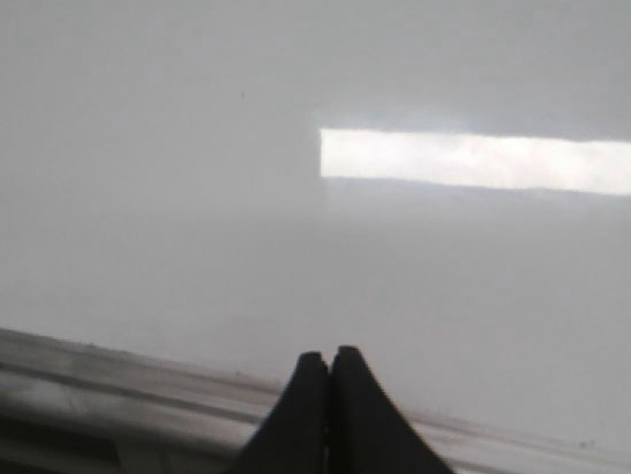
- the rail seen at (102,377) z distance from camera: 19 cm
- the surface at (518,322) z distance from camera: 17 cm
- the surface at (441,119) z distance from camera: 18 cm
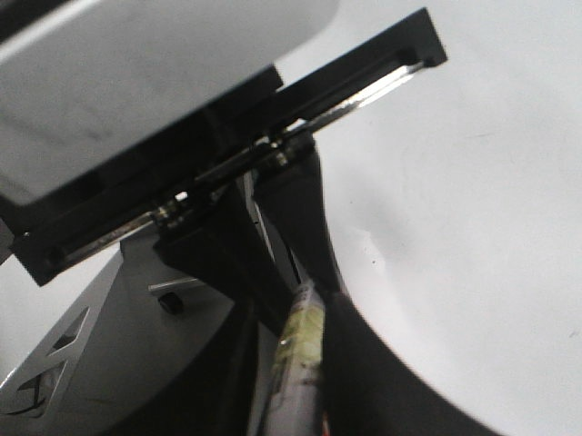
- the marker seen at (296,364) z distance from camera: 10 cm
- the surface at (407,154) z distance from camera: 32 cm
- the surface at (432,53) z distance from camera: 14 cm
